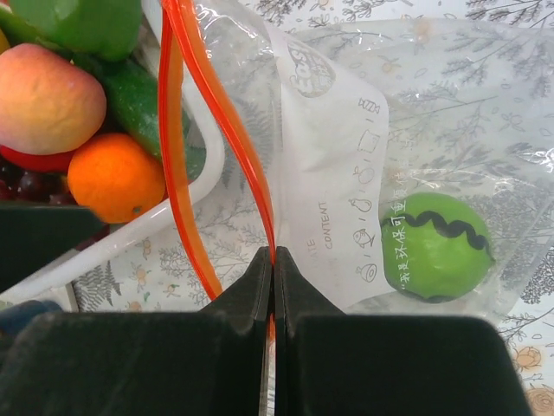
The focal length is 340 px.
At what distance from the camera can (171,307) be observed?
38.6 cm

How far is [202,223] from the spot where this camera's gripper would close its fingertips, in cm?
23.4

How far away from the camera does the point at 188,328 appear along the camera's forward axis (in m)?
0.033

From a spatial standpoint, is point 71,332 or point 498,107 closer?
point 71,332

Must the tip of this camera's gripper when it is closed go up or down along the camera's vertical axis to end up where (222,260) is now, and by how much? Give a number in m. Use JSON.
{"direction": "down", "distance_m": 0.033}

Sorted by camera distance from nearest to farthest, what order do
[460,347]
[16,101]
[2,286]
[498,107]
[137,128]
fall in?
[460,347]
[2,286]
[16,101]
[137,128]
[498,107]

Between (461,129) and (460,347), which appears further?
(461,129)

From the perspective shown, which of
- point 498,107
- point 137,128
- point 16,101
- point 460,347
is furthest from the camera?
point 498,107

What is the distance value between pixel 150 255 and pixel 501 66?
1.283ft

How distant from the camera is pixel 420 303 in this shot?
1.017 ft

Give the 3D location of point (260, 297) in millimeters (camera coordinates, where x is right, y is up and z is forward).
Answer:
(-4, -22, 89)

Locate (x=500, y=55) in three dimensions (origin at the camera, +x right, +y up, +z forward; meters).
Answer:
(0.187, 0.131, 0.281)

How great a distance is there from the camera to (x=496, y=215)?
0.288 m

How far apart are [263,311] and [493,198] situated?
11.14 inches

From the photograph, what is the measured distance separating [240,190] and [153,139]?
0.115 meters

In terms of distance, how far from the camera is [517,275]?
0.940 ft

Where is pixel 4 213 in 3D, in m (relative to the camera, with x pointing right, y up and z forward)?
(-0.121, -0.001, 0.150)

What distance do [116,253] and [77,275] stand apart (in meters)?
0.045

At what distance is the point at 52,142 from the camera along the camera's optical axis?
0.236 meters

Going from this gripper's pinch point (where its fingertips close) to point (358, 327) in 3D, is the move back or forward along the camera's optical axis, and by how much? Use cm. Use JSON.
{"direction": "back", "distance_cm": 11.6}

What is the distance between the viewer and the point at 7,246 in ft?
0.511

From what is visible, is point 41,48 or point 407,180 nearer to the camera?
point 41,48

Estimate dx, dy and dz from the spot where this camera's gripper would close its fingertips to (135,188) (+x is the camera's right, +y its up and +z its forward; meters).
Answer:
(-0.111, 0.038, 0.119)

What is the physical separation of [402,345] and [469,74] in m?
0.326

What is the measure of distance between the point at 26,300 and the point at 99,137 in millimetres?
304

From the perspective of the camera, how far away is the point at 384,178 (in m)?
0.313

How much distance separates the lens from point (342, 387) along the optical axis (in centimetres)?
2.9
